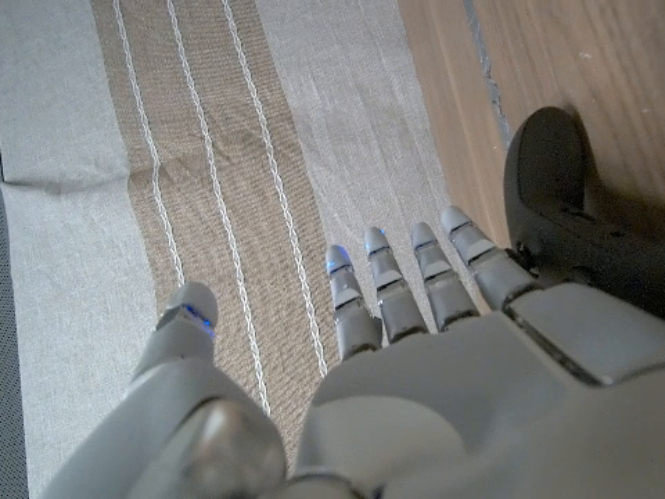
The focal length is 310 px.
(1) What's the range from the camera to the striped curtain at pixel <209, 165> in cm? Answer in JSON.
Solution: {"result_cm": 58.6}
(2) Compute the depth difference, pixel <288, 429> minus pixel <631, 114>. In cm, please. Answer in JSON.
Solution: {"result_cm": 39.0}
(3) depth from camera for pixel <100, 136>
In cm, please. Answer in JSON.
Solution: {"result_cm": 65.4}
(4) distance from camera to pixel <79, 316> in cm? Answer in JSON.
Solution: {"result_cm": 61.4}
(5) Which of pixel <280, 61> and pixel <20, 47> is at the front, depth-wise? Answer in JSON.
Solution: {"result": "pixel <280, 61>"}
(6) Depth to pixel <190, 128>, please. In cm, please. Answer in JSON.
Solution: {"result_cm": 61.1}
